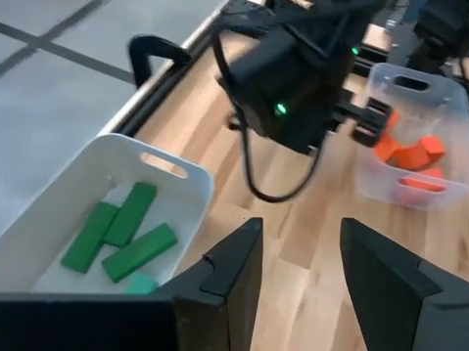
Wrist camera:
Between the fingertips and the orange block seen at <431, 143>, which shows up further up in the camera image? the orange block seen at <431, 143>
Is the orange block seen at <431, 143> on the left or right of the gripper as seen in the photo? right
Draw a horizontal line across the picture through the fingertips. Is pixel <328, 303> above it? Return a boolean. false
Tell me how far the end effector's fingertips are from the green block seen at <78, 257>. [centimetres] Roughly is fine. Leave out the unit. 31
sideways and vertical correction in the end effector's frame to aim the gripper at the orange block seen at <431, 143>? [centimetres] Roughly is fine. right: 21, down: 5
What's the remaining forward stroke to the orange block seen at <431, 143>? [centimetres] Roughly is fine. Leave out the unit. 36
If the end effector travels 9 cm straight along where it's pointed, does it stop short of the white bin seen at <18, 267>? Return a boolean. true
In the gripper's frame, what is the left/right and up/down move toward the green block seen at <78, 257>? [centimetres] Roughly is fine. left: 21, down: 13
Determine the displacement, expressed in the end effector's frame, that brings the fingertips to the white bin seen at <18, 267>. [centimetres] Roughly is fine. left: 25, down: 12, forward: 14
